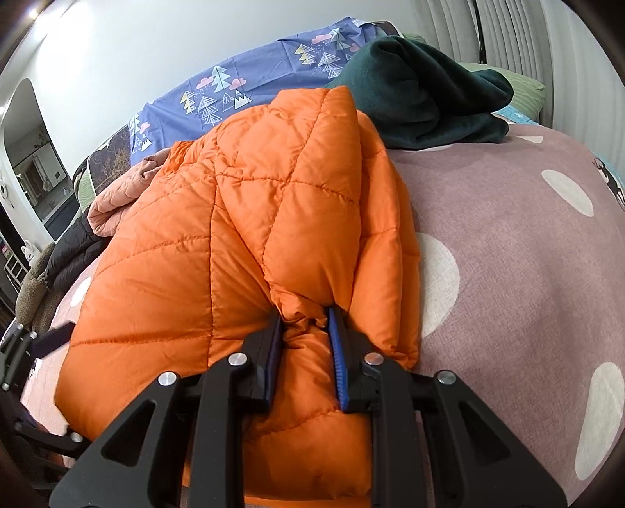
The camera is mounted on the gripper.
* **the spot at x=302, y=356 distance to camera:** 91 mm
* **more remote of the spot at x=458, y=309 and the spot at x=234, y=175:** The spot at x=234, y=175
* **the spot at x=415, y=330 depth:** 105 mm
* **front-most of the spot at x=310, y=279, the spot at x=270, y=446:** The spot at x=270, y=446
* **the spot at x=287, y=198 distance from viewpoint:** 113 mm
